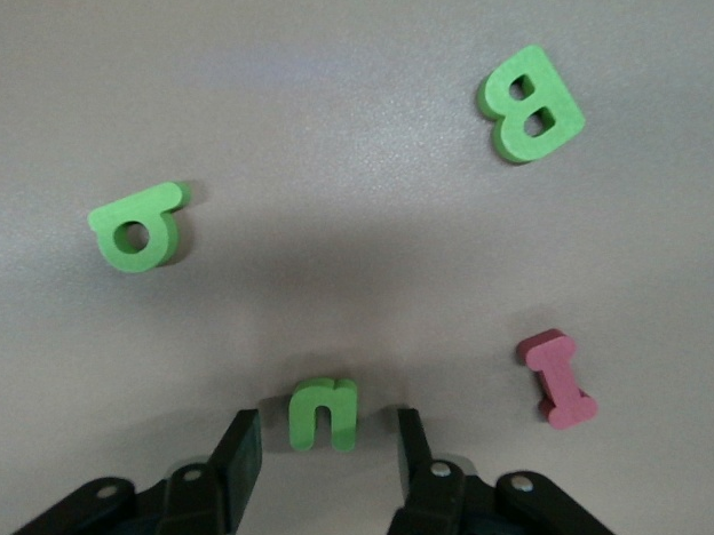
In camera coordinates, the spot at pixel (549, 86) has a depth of 13.3 centimetres.
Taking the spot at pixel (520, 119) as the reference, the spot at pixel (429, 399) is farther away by 2.1 centimetres.
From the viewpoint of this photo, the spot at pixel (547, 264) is 14.9 centimetres away.
